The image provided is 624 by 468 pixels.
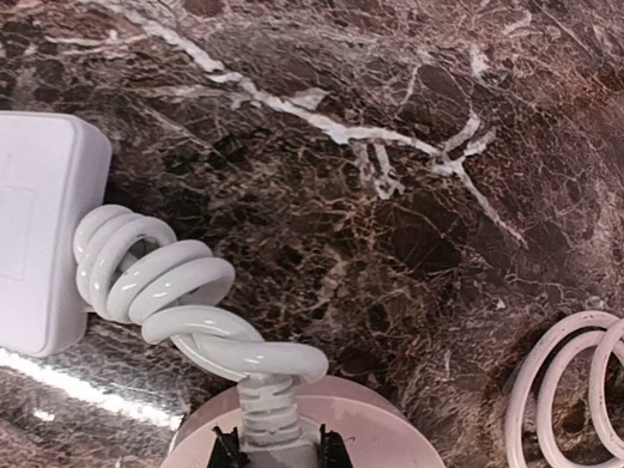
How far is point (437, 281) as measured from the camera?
0.149 m

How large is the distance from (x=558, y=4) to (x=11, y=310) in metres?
0.266

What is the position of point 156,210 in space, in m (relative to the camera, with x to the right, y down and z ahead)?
(-0.055, -0.009, 0.139)

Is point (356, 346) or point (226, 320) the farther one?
point (356, 346)

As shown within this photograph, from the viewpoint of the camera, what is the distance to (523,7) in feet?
0.515

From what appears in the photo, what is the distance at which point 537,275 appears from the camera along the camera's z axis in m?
0.154

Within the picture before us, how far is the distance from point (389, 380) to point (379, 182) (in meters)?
0.074

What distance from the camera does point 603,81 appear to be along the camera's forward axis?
0.529ft

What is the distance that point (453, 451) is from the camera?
5.87 inches

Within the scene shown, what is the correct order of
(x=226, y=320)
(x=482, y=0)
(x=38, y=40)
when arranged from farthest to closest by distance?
(x=482, y=0), (x=38, y=40), (x=226, y=320)

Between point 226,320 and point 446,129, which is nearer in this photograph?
point 226,320

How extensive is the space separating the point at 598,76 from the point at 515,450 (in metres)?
0.179

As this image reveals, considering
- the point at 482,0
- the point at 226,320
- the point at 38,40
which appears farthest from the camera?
the point at 482,0

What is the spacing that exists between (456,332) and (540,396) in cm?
5.0

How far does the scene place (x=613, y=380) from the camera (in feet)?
0.522

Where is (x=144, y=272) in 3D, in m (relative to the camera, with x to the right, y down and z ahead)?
(-0.042, 0.010, 0.097)

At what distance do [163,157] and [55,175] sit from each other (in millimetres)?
42

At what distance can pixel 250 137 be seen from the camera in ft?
0.469

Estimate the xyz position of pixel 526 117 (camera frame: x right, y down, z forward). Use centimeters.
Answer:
(9.2, -5.0, 15.5)

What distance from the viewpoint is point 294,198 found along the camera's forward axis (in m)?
0.144

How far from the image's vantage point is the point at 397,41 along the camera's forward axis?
14.9 cm

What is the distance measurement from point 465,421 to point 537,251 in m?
0.076
